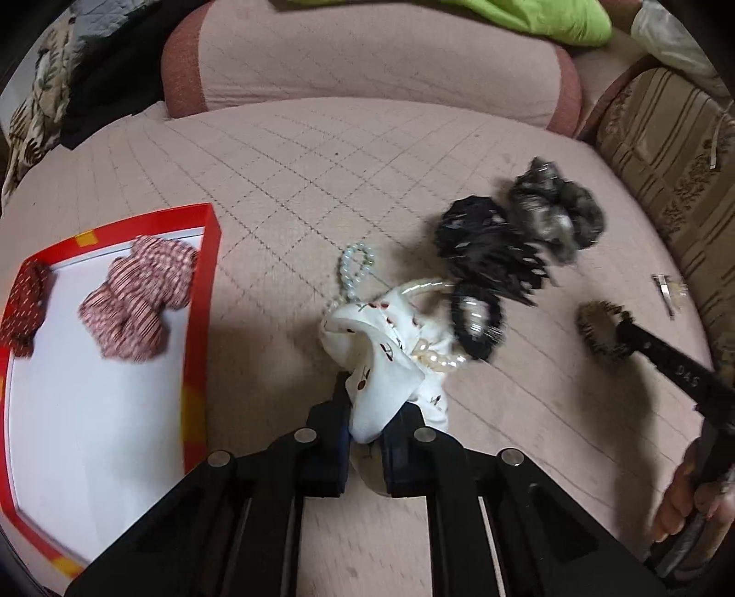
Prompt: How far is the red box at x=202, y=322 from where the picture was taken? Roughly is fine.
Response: 0.14 meters

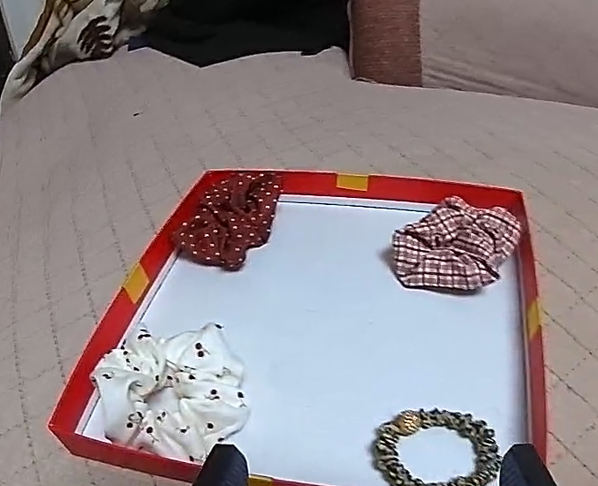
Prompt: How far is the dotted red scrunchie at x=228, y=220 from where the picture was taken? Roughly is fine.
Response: 0.38 meters

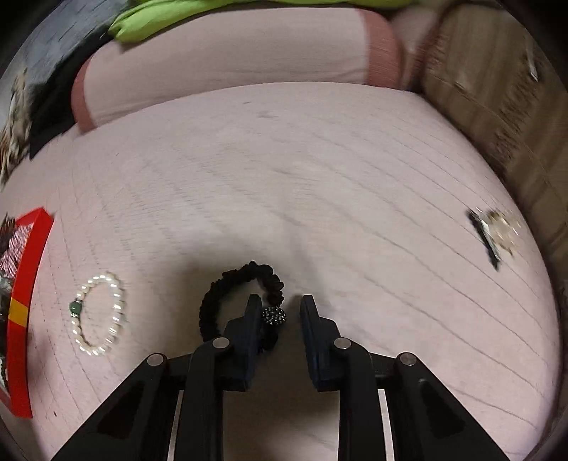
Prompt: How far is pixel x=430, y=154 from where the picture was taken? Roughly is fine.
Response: 0.20 meters

